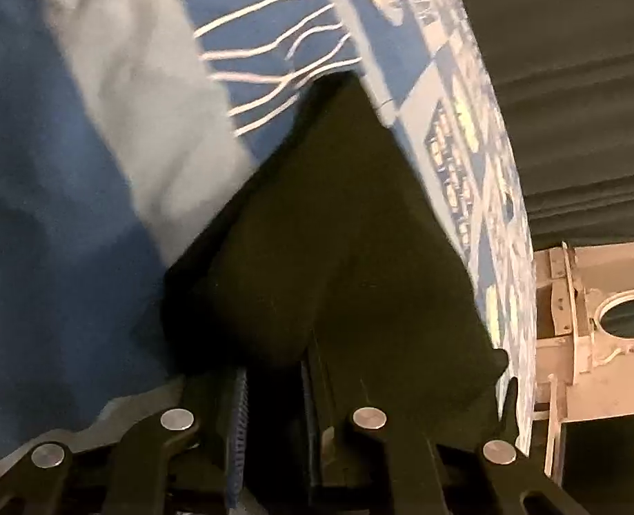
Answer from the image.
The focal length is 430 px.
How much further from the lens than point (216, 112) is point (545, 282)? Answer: 2.74 m
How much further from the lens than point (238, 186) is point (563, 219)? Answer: 2.90 m
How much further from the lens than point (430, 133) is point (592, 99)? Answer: 2.04 m
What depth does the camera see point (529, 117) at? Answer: 2.68 m
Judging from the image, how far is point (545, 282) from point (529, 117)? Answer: 1.20 m
